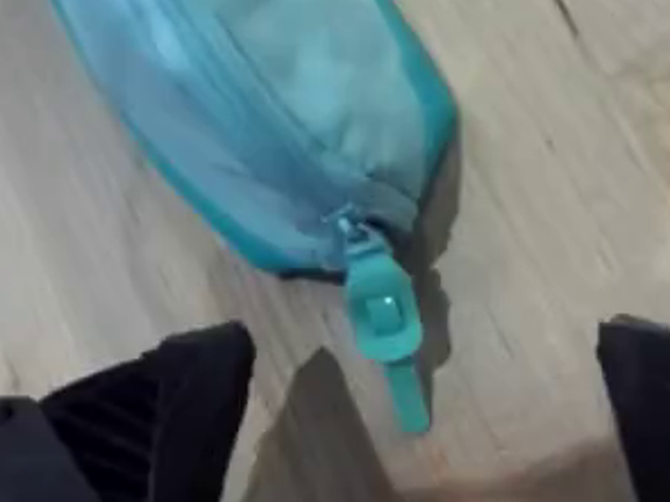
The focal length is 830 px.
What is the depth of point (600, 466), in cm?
22.4
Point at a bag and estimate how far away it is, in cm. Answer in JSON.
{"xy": [257, 57], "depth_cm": 18.5}
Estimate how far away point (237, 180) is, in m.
0.21
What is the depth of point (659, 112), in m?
0.23
